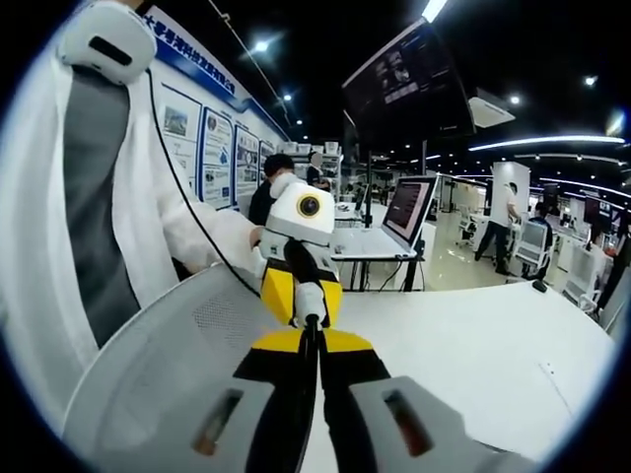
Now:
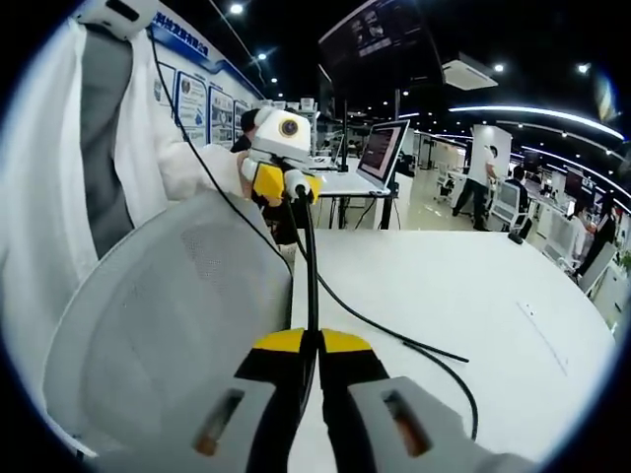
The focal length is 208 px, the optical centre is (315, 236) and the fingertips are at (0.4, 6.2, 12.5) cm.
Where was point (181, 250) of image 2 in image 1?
[192, 326]
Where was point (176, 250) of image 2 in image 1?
[187, 326]
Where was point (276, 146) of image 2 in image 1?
[294, 227]
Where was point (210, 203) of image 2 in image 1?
[222, 278]
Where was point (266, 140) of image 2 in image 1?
[282, 220]
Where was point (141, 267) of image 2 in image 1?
[149, 351]
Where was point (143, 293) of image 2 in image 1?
[151, 374]
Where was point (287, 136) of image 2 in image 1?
[306, 216]
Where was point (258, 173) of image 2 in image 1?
[265, 281]
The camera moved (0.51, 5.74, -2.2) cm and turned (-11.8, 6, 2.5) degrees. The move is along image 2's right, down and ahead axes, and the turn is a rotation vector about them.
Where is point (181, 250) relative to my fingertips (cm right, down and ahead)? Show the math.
In image 1: (192, 326)
Lens distortion: too large to triangulate
Estimated depth ≈ 20.7 cm
Right of the camera ≈ -15.7 cm
Down from the camera ≈ 1.7 cm
Offset = (right, down, depth) − fingertips = (-15.7, 1.7, 20.7) − (0.4, 6.2, 12.5) = (-16.1, -4.5, 8.2) cm
Would the fingertips close on that exact spot? no
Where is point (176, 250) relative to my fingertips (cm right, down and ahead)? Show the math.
In image 1: (187, 326)
Lens distortion: too large to triangulate
Estimated depth ≈ 20.0 cm
Right of the camera ≈ -15.9 cm
Down from the camera ≈ 1.7 cm
Offset = (right, down, depth) − fingertips = (-15.9, 1.7, 20.0) − (0.4, 6.2, 12.5) = (-16.3, -4.5, 7.5) cm
Would the fingertips close on that exact spot? no
